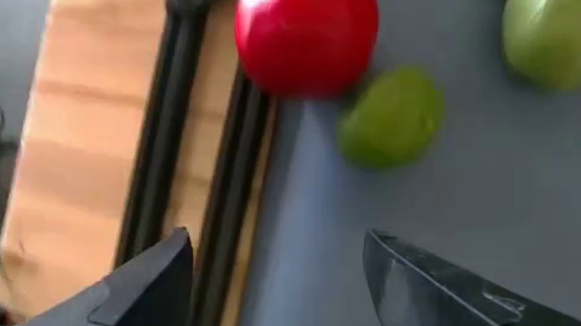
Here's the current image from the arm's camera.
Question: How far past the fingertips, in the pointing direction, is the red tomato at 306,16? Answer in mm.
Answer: That'd be 84 millimetres.

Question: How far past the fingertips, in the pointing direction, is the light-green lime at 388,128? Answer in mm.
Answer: That'd be 74 millimetres.

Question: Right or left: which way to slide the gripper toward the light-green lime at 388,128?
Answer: Right, no doubt.

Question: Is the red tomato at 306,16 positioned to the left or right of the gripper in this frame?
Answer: I'd say right.

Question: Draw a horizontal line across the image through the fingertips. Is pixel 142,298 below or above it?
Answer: Pixel 142,298 appears below the fingertips in the image.

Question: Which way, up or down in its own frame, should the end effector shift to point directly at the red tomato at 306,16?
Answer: It's up in the gripper's frame.

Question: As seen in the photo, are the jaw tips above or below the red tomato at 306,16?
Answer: The jaw tips appear below the red tomato at 306,16 in the photo.

